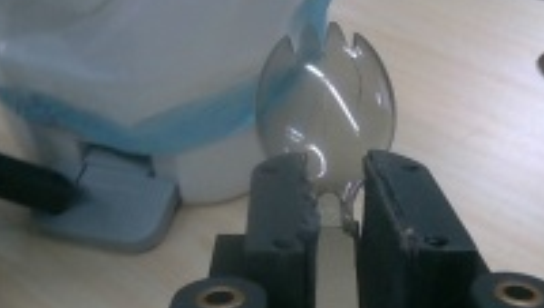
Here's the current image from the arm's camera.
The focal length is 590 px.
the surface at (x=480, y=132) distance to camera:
350 mm
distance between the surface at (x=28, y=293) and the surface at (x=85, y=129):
79 mm
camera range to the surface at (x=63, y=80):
234 mm
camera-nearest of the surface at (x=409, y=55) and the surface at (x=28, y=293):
The surface at (x=28, y=293)
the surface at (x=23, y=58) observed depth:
235 mm
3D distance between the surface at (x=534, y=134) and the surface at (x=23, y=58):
279 mm
